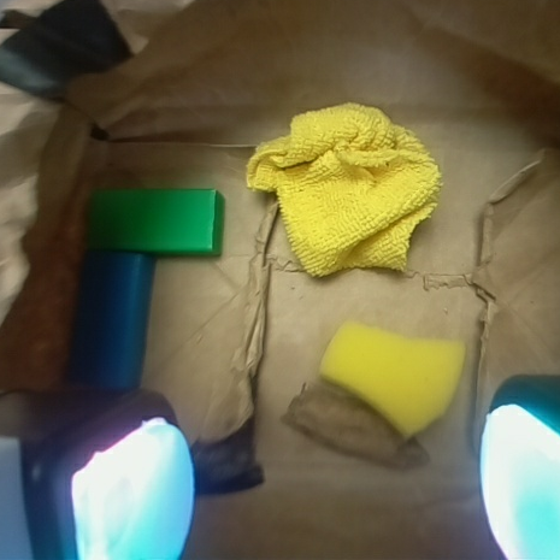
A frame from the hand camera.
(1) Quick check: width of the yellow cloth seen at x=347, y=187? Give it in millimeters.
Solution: 70
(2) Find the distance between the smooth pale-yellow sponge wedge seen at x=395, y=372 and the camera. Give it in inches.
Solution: 6.3
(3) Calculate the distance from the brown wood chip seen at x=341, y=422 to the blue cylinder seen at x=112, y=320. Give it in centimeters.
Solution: 11.2
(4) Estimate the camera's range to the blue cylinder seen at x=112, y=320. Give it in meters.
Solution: 0.178
